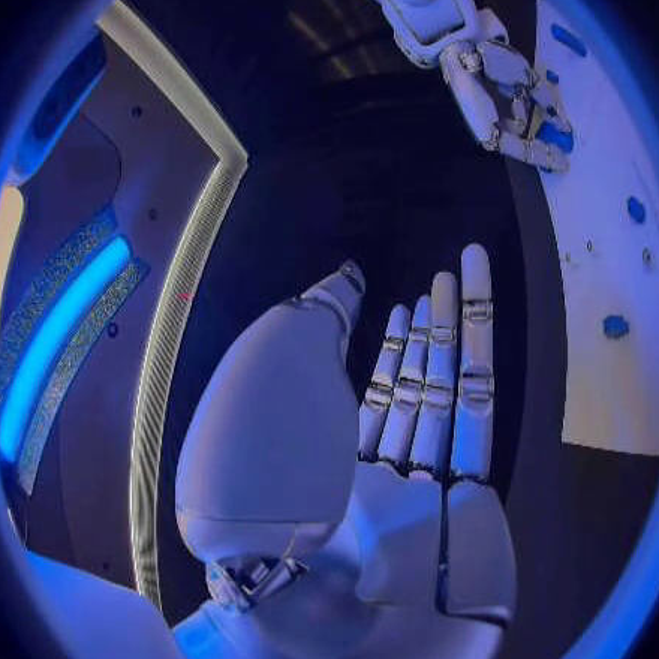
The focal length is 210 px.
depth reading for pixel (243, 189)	1245mm.
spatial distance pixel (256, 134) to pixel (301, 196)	829mm.
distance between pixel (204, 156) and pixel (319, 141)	820mm.
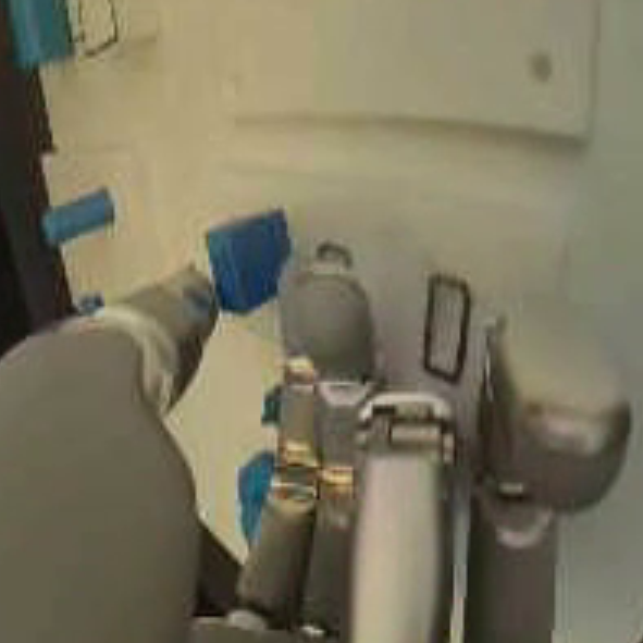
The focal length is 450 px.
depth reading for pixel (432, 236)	116mm.
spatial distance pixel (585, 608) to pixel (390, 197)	117mm.
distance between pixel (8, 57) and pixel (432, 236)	400mm.
